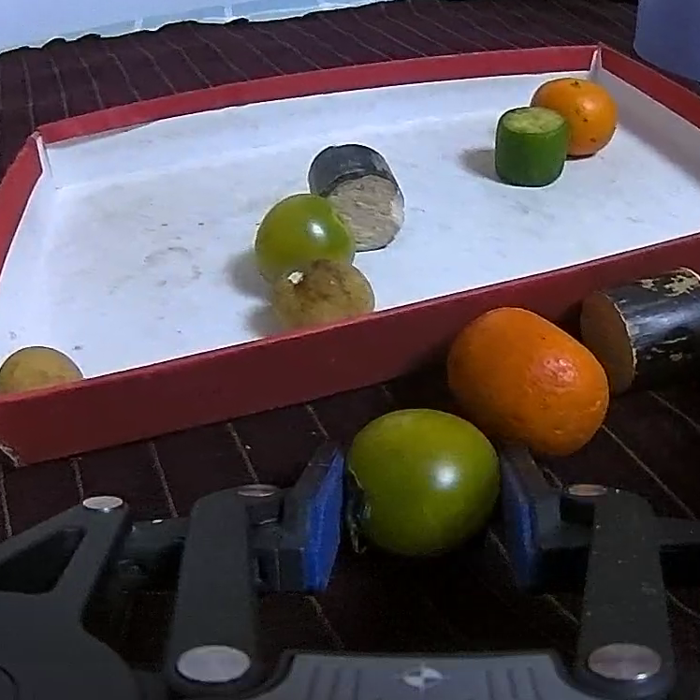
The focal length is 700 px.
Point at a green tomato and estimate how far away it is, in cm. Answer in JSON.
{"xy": [423, 480], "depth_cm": 13.2}
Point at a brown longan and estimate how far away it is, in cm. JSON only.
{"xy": [323, 293], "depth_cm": 20.8}
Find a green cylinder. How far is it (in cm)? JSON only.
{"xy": [529, 146], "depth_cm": 29.7}
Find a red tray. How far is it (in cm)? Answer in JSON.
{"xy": [390, 341], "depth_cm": 19.5}
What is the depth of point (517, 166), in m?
0.303
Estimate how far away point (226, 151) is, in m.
0.334
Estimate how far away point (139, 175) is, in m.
0.320
